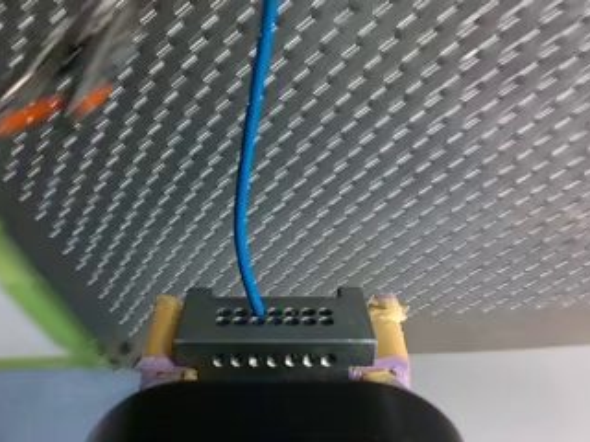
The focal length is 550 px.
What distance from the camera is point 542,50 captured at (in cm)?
29.9

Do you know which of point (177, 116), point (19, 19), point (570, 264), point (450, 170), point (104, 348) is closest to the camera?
point (19, 19)

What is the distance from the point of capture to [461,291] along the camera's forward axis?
1.461ft

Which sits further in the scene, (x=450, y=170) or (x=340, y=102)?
(x=450, y=170)

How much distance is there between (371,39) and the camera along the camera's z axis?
29.8cm

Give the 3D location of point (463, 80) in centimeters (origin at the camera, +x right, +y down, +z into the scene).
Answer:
(9.2, -7.7, 31.3)

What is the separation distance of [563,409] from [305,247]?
1.171 feet

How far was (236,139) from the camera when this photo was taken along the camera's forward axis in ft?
1.146

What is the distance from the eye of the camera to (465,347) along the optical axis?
50.0 centimetres

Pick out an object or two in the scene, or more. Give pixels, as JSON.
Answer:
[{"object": "blue cable", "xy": [246, 185]}, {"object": "black connector", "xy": [273, 343]}]

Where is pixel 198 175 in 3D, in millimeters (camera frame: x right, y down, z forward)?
(-65, -31, 373)

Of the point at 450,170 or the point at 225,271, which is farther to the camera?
the point at 225,271

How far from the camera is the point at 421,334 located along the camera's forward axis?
490mm

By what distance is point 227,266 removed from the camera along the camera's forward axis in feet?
1.445

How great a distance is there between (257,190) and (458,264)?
0.535 feet

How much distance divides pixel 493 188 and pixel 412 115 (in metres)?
0.081

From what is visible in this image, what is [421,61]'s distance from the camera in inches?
12.07

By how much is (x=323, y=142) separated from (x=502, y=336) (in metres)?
0.257
